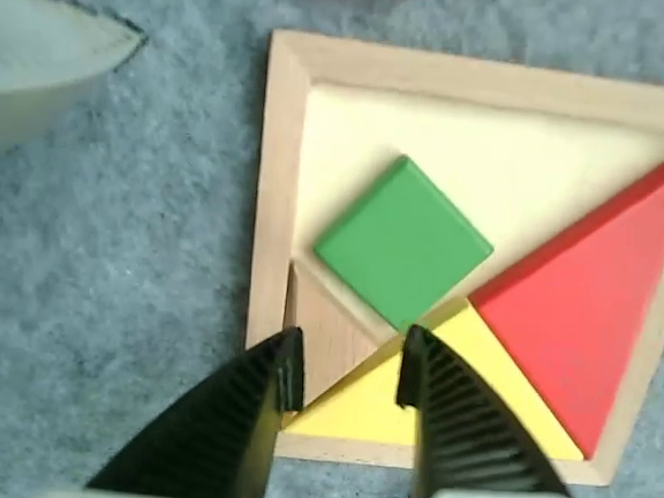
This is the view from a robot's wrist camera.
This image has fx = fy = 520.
Input: What distance is the red triangle @ (585, 316) from the camera at?
Output: roughly 145 mm
Input: What distance is the square wooden tray @ (280, 200) from the camera at?
Output: roughly 134 mm
Input: What distance is the yellow triangle @ (348, 412) from the camera at?
Output: roughly 155 mm
